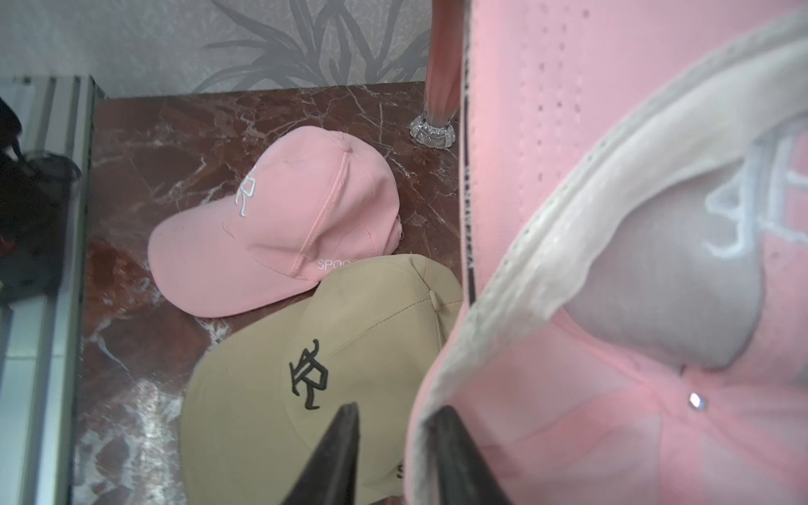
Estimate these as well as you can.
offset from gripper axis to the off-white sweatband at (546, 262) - Right: 3.9 cm and up: 5.3 cm
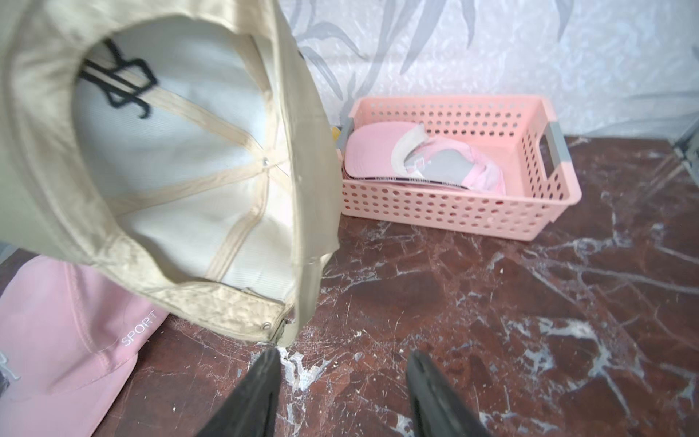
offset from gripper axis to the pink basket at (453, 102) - Right: 18.6 cm and up: 6.9 cm
